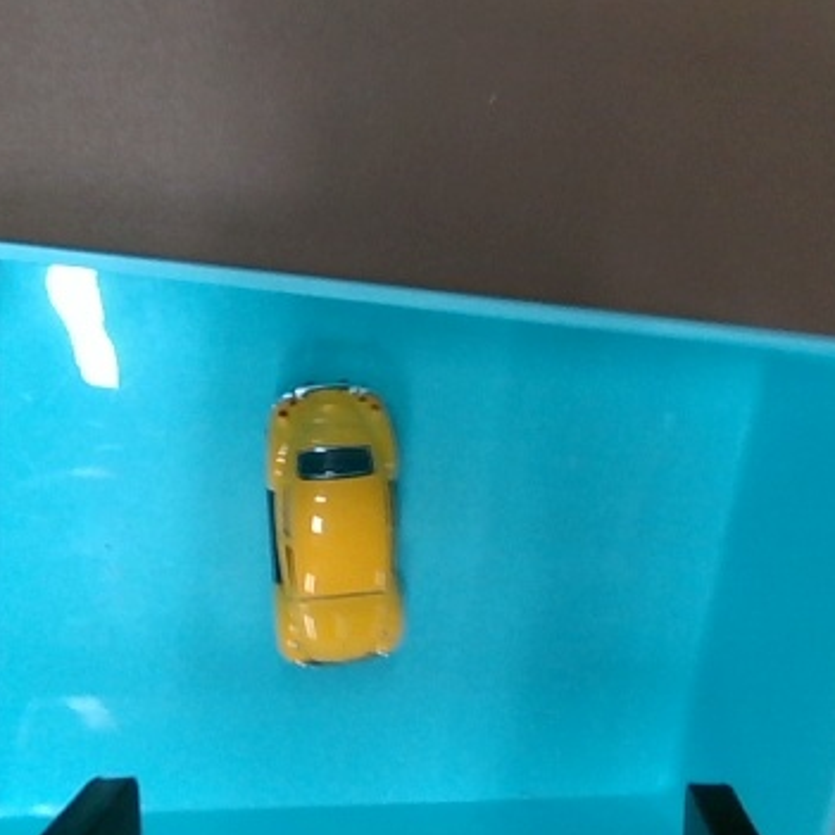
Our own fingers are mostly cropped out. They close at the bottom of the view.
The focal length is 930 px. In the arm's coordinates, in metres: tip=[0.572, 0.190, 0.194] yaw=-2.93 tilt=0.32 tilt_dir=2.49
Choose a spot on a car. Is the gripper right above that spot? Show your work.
Car: pixel (336, 526)
Spot straight below the gripper: (342, 490)
Offset right in the image ~ -0.003 m
Offset up in the image ~ -0.013 m
Image right, in the arm's axes = (cos(yaw), sin(yaw)) = (cos(-2.93), sin(-2.93)) = (-0.978, -0.210)
Image up, in the arm's axes = (-sin(yaw), cos(yaw)) = (0.210, -0.978)
Move = offset right * image right + offset up * image up = -0.003 * (-0.978, -0.210) + (-0.013) * (0.210, -0.978) = (0.000, 0.013) m
Goal = tip + move = (0.572, 0.190) + (0.000, 0.013) = (0.572, 0.203) m
Length of the move = sqrt(0.000**2 + 0.013**2) = 0.013 m
Lined up (within 0.02 m)? 0.013 < 0.02, so yes
